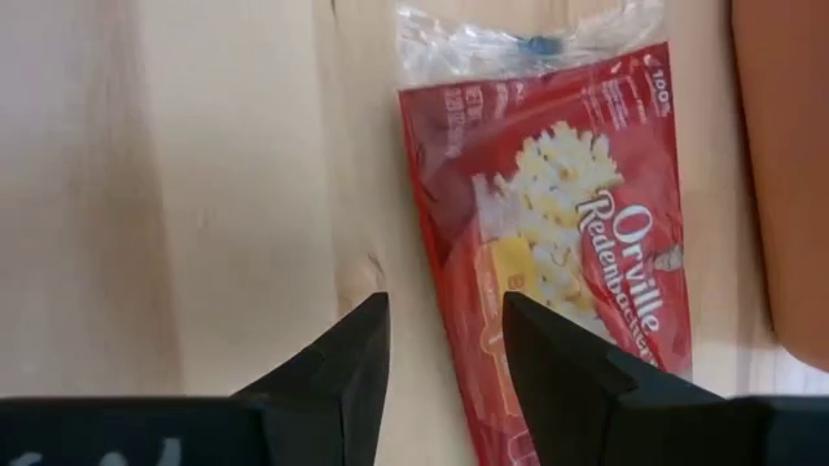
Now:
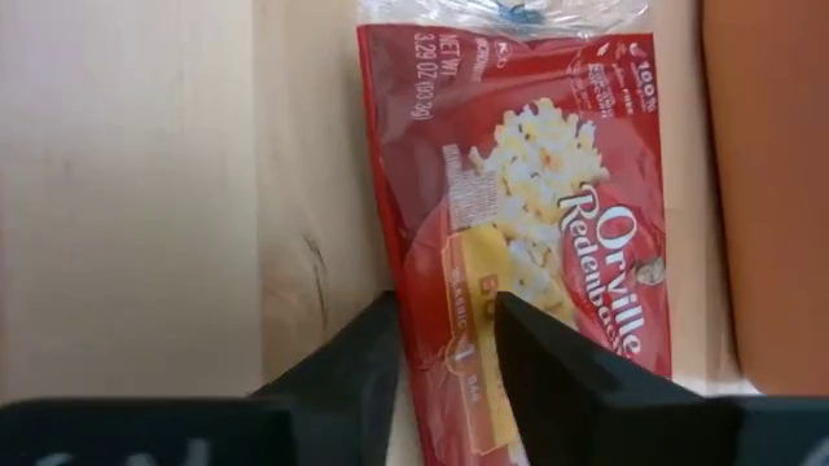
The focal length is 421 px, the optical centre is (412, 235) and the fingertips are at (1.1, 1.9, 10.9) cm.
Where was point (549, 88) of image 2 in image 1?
[565, 111]
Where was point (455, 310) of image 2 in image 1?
[488, 304]
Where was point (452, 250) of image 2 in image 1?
[483, 258]
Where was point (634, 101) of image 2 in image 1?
[647, 109]
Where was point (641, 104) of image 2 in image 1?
[656, 110]
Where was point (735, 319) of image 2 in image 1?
[767, 289]
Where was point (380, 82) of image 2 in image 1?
[418, 134]
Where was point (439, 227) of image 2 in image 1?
[472, 240]
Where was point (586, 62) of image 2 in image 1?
[599, 81]
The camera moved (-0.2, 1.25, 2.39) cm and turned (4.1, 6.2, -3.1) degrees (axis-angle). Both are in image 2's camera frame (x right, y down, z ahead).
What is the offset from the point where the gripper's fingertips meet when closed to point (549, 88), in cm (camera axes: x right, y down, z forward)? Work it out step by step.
Same point in image 1: (565, 111)
Lens distortion: small
Corrected for the turn = (565, 111) rotated by (-4.1, -6.2, 3.1) degrees = (518, 153)
Disparity in y = 153 - 88 = 65 px
Pixels from centre = 153 - 235 = -82 px
Depth = (focal length · move down - pixels from centre · move ahead) / disparity = (421 · 1.25 - (-82) · 2.39) / 65 = (526.25 - (-195.98)) / 65 = 722.23 / 65 = 11.1 cm
Right of the camera = (x - centre x) · depth / focal length = (549 - 412) · 11.1 / 421 = 3.6 cm
Down from the camera = (y - centre y) · depth / focal length = (88 - 235) · 11.1 / 421 = -3.9 cm
Offset = (right, down, depth) - fingertips = (3.6, -3.9, 11.1) - (1.1, 1.9, 10.9) = (2.5, -5.8, 0.2) cm
Between the fingers? no
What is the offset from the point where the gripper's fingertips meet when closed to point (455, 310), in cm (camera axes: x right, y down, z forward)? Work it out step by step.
Same point in image 1: (488, 304)
Lens distortion: small
Corrected for the turn = (488, 304) rotated by (-4.1, -6.2, 3.1) degrees = (438, 337)
Disparity in y = 337 - 310 = 27 px
Pixels from centre = 337 - 235 = 102 px
Depth = (focal length · move down - pixels from centre · move ahead) / disparity = (421 · 1.25 - 102 · 2.39) / 27 = (526.25 - 243.78) / 27 = 282.47 / 27 = 10.5 cm
Right of the camera = (x - centre x) · depth / focal length = (455 - 412) · 10.5 / 421 = 1.1 cm
Down from the camera = (y - centre y) · depth / focal length = (310 - 235) · 10.5 / 421 = 1.9 cm
Offset = (right, down, depth) - fingertips = (1.1, 1.9, 10.5) - (1.1, 1.9, 10.9) = (0.0, 0.0, -0.4) cm
Between the fingers? yes
